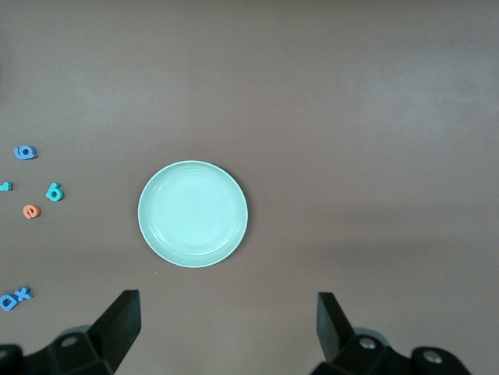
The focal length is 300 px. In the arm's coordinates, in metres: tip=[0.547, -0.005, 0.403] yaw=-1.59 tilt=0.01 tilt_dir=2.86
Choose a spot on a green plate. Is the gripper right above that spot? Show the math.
Green plate: at (192, 213)
Going straight down, the gripper lands at: (244, 193)
Offset right in the picture ≈ -0.096 m
Offset up in the picture ≈ -0.036 m
Picture right, in the arm's axes = (cos(yaw), sin(yaw)) = (cos(-1.59), sin(-1.59)) = (-0.019, -1.000)
Picture up, in the arm's axes = (-sin(yaw), cos(yaw)) = (1.000, -0.019)
Move = offset right × picture right + offset up × picture up = -0.096 × (-0.019, -1.000) + (-0.036) × (1.000, -0.019) = (-0.034, 0.097) m
Target = tip + move = (0.547, -0.005) + (-0.034, 0.097) = (0.513, 0.092) m
Distance to move = √((-0.034)² + 0.097²) = 0.103 m
Lined up (within 0.02 m)? 0.103 ≥ 0.02, so no
